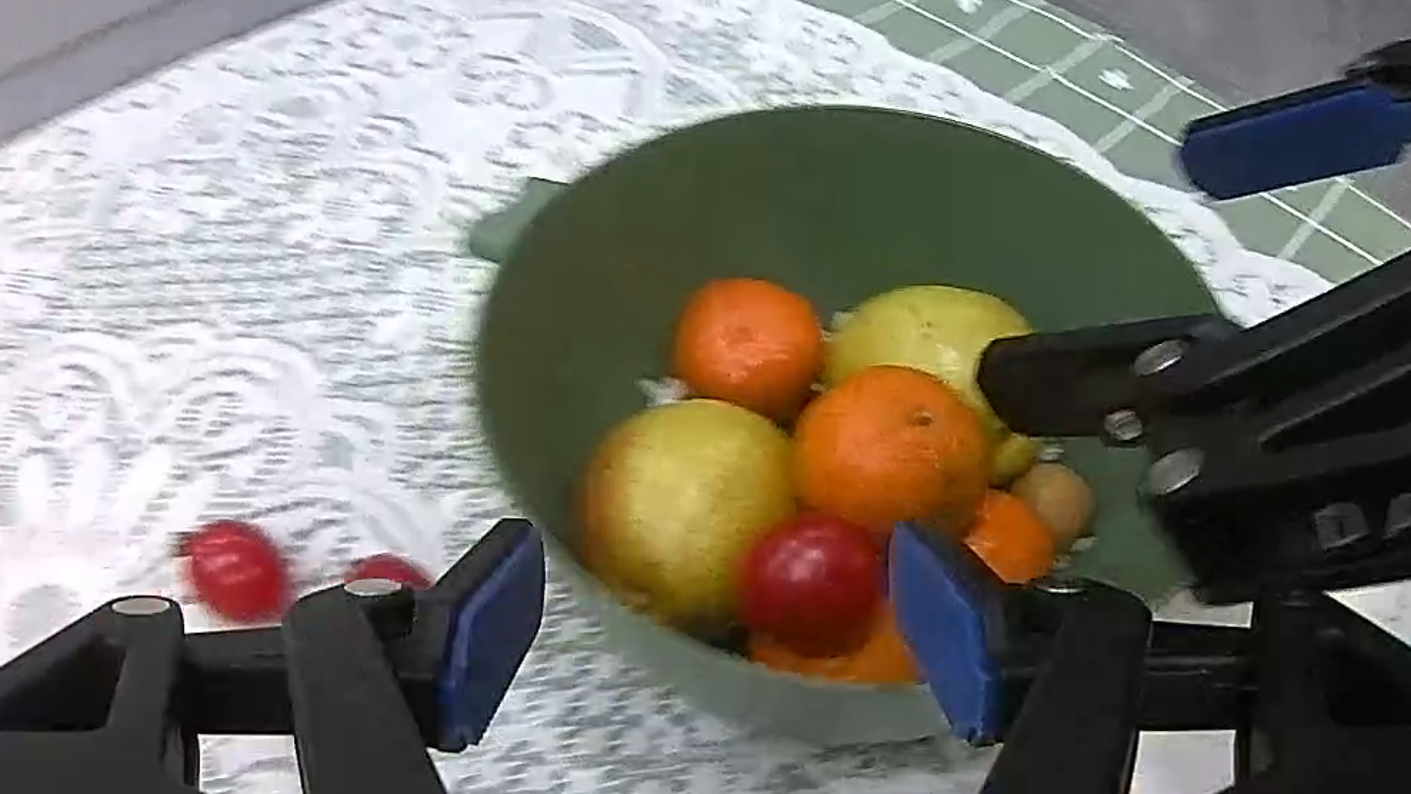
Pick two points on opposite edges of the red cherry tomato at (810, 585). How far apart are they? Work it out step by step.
True size ≈ 3.1 cm
Endpoints: (790, 649), (833, 517)
Size in pixels = sqrt((833 - 790)^2 + (649 - 517)^2) = 139 px
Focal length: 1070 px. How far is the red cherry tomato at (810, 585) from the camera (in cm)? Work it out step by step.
Depth = focal length * true size / size in pixels = 1070 * 3.1 / 139 = 23.9 cm
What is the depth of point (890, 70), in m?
0.501
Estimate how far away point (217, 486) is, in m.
0.314
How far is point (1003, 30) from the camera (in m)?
0.537
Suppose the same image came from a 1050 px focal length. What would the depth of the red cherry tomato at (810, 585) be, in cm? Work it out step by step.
Depth = focal length * true size / size in pixels = 1050 * 3.1 / 139 = 23.4 cm
